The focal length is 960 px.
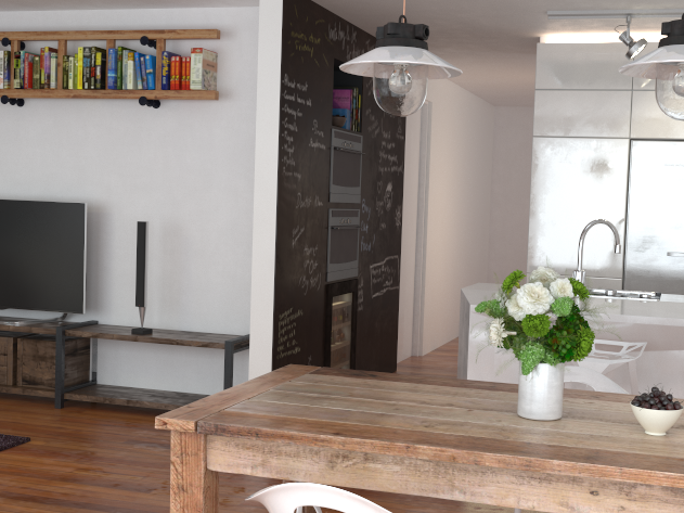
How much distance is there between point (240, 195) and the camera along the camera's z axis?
237 inches

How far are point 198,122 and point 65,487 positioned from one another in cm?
251

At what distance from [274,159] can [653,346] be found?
2.26 meters

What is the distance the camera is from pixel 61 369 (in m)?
6.05

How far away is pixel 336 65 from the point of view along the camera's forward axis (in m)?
6.38

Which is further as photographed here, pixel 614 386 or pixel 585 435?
pixel 614 386

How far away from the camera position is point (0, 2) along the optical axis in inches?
245

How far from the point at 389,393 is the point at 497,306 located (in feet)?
1.69

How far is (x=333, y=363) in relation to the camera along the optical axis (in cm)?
629

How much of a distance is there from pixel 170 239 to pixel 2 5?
185 cm

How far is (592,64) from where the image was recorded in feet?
20.3

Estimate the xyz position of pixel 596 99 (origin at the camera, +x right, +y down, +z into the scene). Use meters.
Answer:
(1.66, -1.03, 6.19)

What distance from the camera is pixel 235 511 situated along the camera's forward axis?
4.16 meters

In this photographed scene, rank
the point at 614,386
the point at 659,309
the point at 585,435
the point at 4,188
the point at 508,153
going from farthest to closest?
the point at 508,153
the point at 4,188
the point at 659,309
the point at 614,386
the point at 585,435

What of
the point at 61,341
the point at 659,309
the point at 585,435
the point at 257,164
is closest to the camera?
the point at 585,435

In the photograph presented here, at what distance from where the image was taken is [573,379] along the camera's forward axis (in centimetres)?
381

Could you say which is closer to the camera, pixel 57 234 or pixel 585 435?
pixel 585 435

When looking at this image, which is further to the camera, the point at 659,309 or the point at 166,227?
the point at 166,227

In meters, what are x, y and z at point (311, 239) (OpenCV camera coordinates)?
(-0.18, -0.10, 5.84)

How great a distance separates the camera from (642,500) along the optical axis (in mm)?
2293

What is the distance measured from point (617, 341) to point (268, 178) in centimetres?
210

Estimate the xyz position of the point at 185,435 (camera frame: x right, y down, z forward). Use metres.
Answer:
(-0.43, 0.49, 2.69)

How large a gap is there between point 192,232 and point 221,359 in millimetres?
818
